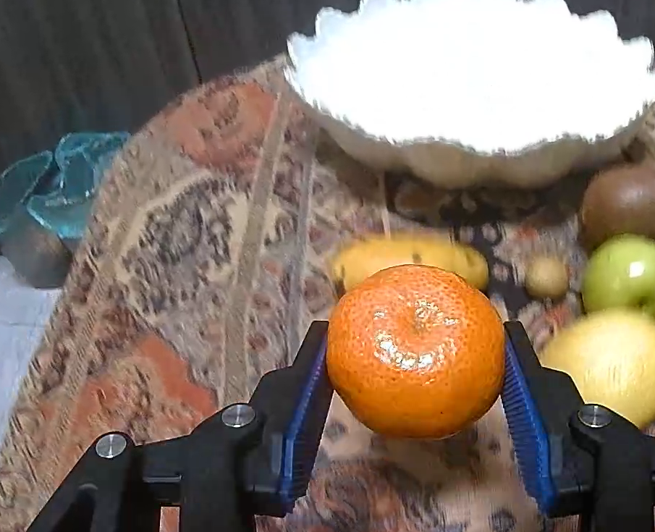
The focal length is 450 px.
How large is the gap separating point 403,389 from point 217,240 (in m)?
0.204

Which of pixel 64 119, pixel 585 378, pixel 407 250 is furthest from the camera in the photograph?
pixel 64 119

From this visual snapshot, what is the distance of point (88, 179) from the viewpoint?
0.930 meters

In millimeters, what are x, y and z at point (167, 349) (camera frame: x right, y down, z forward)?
(-87, 45, 226)

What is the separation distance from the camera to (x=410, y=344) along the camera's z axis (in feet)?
0.318

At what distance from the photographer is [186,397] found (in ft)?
0.675

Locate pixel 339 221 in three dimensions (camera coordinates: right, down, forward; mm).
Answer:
(7, -27, 270)

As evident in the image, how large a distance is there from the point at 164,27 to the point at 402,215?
28.69 inches

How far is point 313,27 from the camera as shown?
0.724 metres

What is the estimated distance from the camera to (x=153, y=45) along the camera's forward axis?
0.761 m

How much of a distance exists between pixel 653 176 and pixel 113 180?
39.0cm

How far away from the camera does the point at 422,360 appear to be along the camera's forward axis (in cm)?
9.4

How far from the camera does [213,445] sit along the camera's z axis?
0.242 ft

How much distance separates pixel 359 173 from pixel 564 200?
0.138 m

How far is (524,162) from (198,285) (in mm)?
193

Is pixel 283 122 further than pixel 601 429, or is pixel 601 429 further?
pixel 283 122

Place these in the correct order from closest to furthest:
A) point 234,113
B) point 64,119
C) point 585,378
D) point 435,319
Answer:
1. point 435,319
2. point 585,378
3. point 234,113
4. point 64,119

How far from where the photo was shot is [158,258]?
0.273 meters

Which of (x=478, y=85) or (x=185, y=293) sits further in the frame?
(x=478, y=85)

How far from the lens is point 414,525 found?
0.151m

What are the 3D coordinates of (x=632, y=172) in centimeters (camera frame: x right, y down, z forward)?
(15.6, -4.6, 18.8)

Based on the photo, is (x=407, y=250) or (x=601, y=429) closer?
(x=601, y=429)

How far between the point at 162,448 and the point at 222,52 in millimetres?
837
